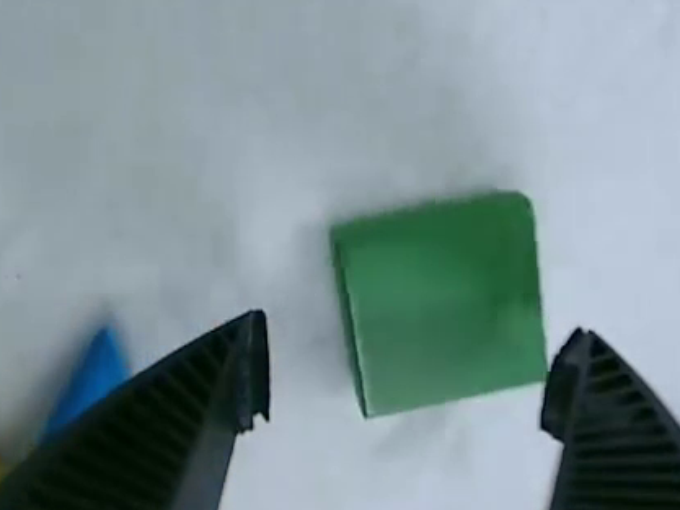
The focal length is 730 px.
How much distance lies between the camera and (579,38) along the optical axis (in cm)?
13.6

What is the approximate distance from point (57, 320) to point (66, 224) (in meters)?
0.019

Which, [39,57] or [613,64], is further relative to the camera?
[613,64]

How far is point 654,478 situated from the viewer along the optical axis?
91 mm

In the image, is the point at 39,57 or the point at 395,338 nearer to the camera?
the point at 39,57

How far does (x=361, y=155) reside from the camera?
135 millimetres

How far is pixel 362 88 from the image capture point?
0.429 feet

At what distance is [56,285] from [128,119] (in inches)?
1.31

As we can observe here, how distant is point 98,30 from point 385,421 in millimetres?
95

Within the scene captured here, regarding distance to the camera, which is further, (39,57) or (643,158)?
(643,158)

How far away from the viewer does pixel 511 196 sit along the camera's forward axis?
139mm

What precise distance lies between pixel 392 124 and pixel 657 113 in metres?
0.053

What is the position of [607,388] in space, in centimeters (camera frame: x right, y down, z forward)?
(3.8, 1.9, 10.8)

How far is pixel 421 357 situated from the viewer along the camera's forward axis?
0.466ft

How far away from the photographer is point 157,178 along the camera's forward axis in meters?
0.129

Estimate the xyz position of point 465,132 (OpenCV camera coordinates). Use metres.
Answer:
(0.024, -0.023, 0.138)

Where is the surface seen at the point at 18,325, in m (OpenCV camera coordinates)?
(-0.058, 0.013, 0.133)

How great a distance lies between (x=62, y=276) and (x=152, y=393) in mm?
40

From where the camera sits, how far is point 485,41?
13.3 cm

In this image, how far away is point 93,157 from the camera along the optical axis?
125mm
